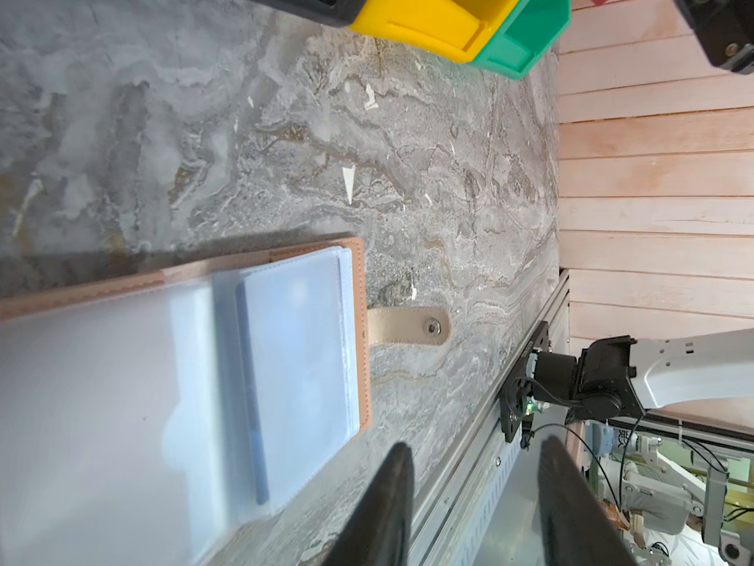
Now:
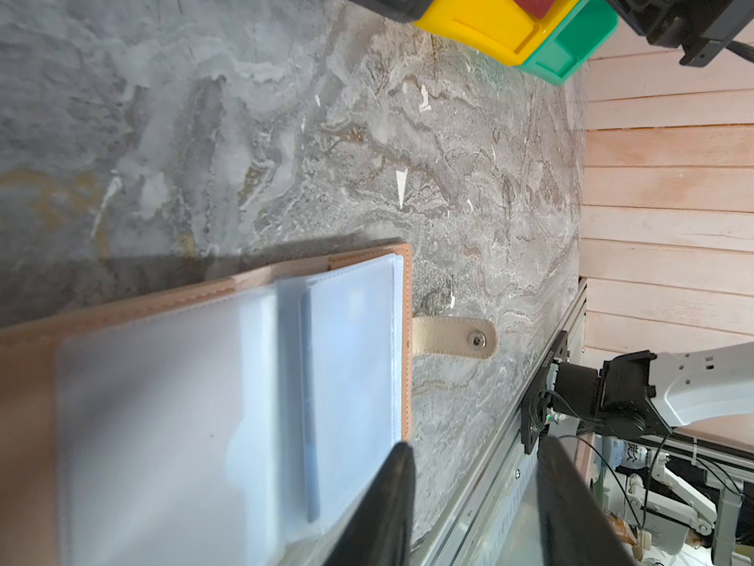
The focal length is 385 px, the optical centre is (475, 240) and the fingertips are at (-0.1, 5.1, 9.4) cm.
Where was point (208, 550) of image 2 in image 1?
[147, 528]
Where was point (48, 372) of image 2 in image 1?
out of view
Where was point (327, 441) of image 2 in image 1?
[274, 427]
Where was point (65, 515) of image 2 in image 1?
out of view
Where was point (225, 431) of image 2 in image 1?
[159, 415]
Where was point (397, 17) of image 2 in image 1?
[329, 22]
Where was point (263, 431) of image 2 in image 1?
[204, 417]
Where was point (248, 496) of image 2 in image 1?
[190, 478]
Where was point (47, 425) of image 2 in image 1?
out of view
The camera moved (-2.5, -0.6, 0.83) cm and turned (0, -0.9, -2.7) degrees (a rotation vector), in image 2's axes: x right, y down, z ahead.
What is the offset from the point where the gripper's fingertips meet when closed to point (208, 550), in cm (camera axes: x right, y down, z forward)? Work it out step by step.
Match in image 1: (147, 528)
Lens distortion: small
With the camera's turn undone = (147, 528) rotated by (0, 0.9, 2.7) degrees = (144, 509)
Disparity in x = 144 − 208 = -64 px
Pixels from centre = 144 − 475 = -331 px
Depth = (focal length × move right − pixels from centre × move ahead) / disparity = (385 × (-2.5) − (-331) × 0.83) / (-64) = (-962.5 − (-274.73)) / (-64) = -687.77 / (-64) = 10.7 cm
Right of the camera ≈ -7.5 cm
Down from the camera ≈ 8.1 cm
From the fingertips = (right, down, depth) − fingertips = (-7.5, 8.1, 10.7) − (-0.1, 5.1, 9.4) = (-7.4, 3.0, 1.3) cm
Is that point where the fingertips would close? no
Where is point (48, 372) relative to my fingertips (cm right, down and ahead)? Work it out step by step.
Match in image 1: out of view, so can't triangulate
Depth ≈ 7.5 cm
Right of the camera ≈ -8.4 cm
Down from the camera ≈ 2.4 cm
From the fingertips = (right, down, depth) − fingertips = (-8.4, 2.4, 7.5) − (-0.1, 5.1, 9.4) = (-8.3, -2.7, -1.9) cm
Is that point where the fingertips would close? no
